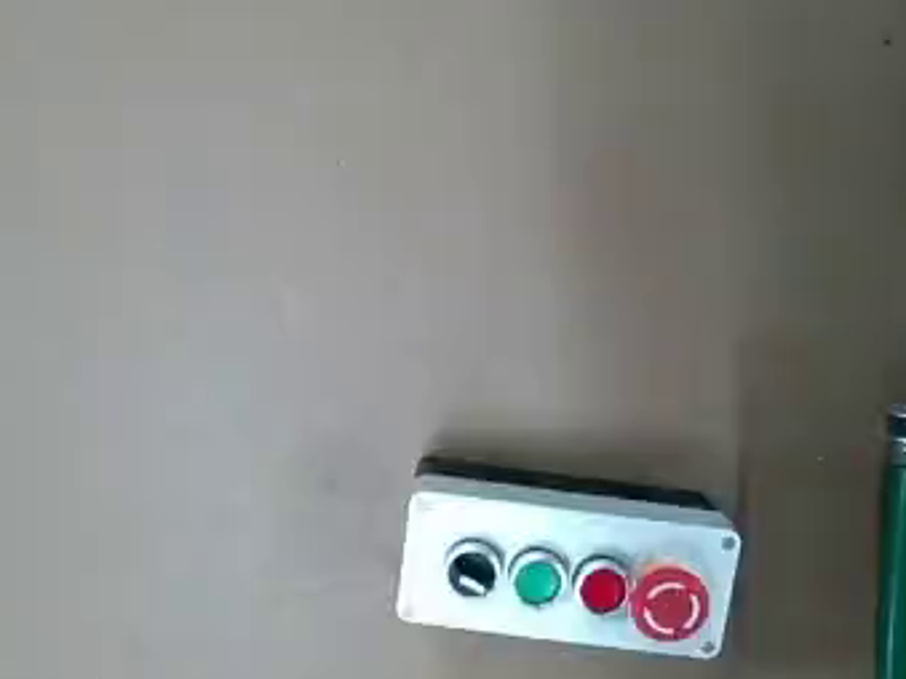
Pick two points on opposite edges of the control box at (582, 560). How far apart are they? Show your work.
Real size ≈ 16.8 cm
Opposite edges: (407, 537), (733, 581)
Size in the image = √((733 - 407)² + (581 - 537)²) = 329 px
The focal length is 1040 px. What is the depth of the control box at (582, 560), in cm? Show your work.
Depth = focal length × real size / size in the image = 1040 × 16.8 / 329 = 53.1 cm
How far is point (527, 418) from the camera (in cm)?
58.4
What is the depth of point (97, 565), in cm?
59.9
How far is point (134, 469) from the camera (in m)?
0.59
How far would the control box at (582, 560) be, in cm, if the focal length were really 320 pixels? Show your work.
Depth = focal length × real size / size in the image = 320 × 16.8 / 329 = 16.3 cm
